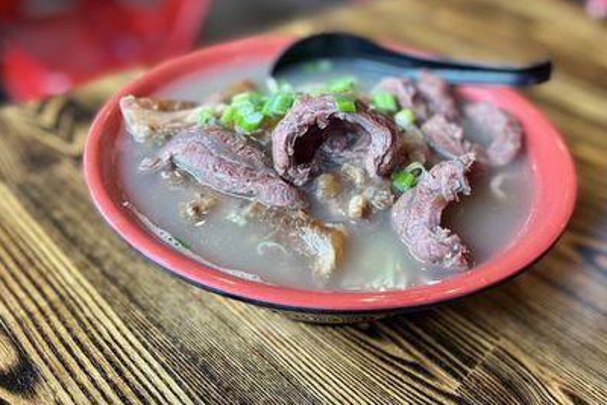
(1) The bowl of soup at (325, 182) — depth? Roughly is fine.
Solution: about 0.45 metres
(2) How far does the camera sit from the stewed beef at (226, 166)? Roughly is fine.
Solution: about 0.44 metres
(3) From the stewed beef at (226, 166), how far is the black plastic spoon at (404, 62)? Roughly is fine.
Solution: about 0.15 metres
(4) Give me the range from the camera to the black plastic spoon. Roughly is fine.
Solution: about 0.55 metres
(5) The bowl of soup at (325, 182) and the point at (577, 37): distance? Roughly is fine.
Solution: about 0.35 metres
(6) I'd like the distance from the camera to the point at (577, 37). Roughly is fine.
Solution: about 0.75 metres
